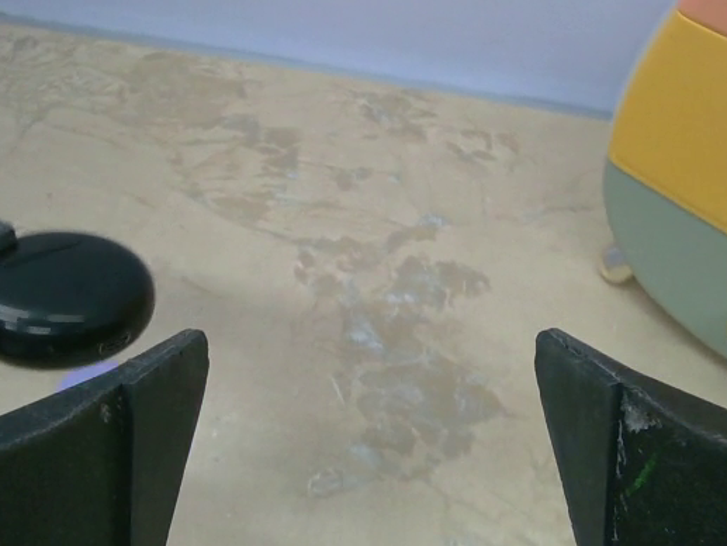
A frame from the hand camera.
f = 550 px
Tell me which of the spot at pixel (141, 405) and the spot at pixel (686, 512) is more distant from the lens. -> The more distant is the spot at pixel (141, 405).
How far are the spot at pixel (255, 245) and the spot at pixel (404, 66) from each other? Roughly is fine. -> Roughly 0.22 m.
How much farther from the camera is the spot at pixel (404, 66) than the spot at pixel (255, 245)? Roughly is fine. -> 0.11 m.
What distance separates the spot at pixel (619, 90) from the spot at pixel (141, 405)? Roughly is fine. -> 0.45 m
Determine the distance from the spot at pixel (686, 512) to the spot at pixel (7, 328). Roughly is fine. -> About 0.15 m.
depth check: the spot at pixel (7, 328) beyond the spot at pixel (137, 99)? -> No
